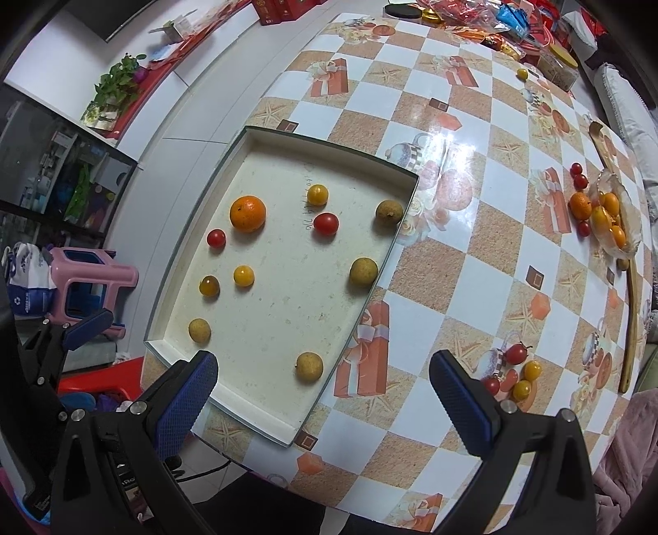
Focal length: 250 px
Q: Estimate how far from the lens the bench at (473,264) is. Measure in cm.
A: That's 22.4 centimeters.
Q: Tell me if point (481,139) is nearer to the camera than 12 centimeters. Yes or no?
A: no
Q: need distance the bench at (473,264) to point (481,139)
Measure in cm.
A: 16.5 centimeters
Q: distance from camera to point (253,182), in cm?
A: Estimated at 27.3 centimeters.
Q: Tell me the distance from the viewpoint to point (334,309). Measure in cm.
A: I'd say 24.2 centimeters.
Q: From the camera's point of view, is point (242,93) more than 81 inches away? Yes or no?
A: no
